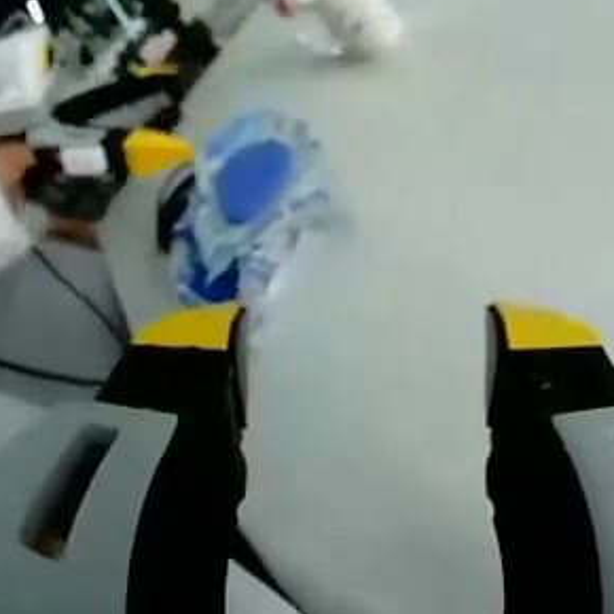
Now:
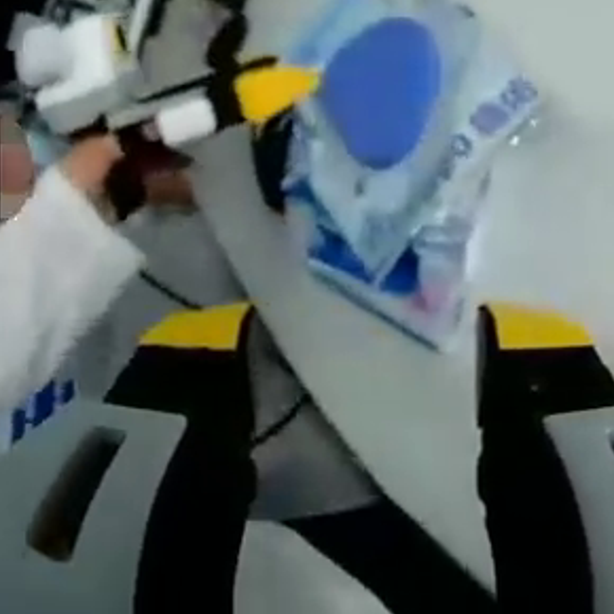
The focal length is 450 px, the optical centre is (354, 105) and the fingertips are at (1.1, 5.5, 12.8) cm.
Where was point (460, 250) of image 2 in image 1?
[267, 277]
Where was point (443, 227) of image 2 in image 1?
[258, 260]
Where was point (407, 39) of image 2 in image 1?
[278, 154]
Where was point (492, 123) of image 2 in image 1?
[298, 207]
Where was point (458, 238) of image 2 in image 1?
[267, 269]
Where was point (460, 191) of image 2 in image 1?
[272, 240]
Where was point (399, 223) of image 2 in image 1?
[231, 251]
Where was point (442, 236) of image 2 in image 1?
[256, 265]
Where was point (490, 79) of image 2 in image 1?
[308, 184]
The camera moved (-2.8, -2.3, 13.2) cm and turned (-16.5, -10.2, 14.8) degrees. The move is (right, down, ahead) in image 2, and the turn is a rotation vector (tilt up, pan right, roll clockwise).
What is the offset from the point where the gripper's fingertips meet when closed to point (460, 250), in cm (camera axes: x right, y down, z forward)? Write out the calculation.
In image 1: (267, 277)
Lens distortion: too large to triangulate
Depth by eye ≈ 16.9 cm
Right of the camera ≈ 4.2 cm
Down from the camera ≈ 5.8 cm
From the fingertips = (right, down, depth) − fingertips = (4.2, 5.8, 16.9) − (1.1, 5.5, 12.8) = (3.1, 0.3, 4.1) cm
Is that point where the fingertips would close? no
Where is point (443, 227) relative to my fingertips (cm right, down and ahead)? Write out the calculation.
In image 1: (258, 260)
Lens distortion: too large to triangulate
Depth by eye ≈ 16.4 cm
Right of the camera ≈ 3.4 cm
Down from the camera ≈ 4.7 cm
From the fingertips = (right, down, depth) − fingertips = (3.4, 4.7, 16.4) − (1.1, 5.5, 12.8) = (2.3, -0.8, 3.6) cm
Is that point where the fingertips would close? no
